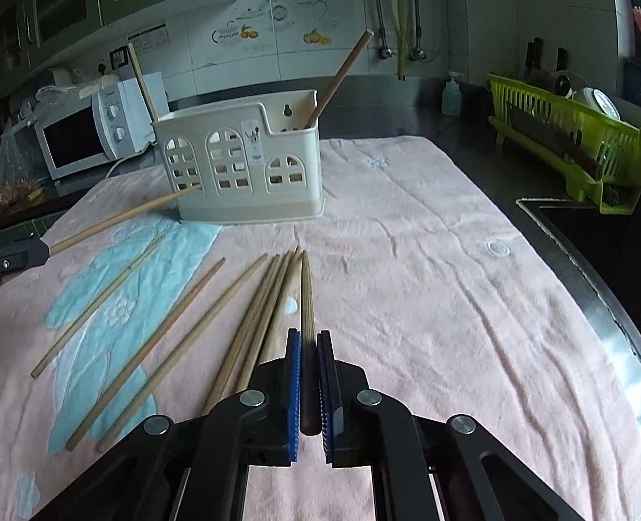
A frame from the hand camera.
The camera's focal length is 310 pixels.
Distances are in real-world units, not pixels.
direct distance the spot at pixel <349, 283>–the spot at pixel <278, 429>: 21.0 cm
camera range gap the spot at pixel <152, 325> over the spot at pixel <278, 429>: 17.7 cm
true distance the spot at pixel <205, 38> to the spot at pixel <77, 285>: 103.1 cm
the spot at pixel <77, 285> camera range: 29.3 cm
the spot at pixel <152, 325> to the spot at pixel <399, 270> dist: 23.2 cm
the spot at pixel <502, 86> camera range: 56.4 cm
